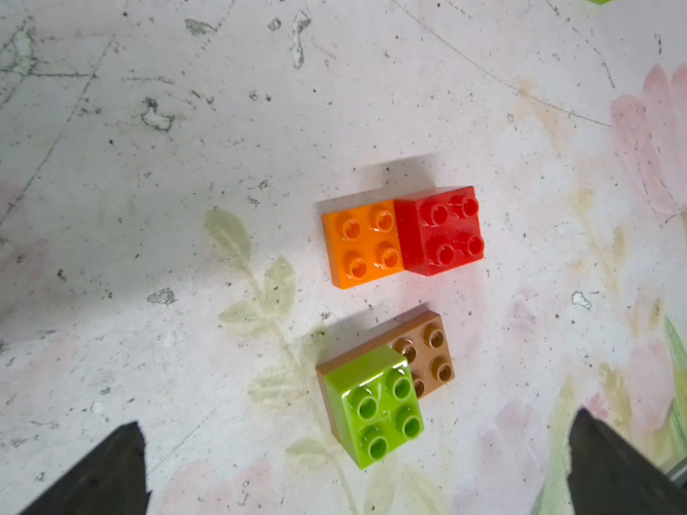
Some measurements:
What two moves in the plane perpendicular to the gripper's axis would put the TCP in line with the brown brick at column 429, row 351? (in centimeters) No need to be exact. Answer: right by 3; down by 7
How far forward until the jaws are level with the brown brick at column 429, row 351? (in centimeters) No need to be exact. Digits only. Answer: 9
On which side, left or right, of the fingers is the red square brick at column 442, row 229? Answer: right
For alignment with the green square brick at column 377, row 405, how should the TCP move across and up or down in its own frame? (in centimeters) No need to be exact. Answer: right by 1; down by 6
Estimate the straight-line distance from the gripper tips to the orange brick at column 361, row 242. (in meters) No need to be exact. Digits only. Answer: 0.10
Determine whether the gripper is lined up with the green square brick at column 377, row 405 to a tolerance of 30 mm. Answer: No.
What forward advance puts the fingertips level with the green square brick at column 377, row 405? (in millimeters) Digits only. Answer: 57
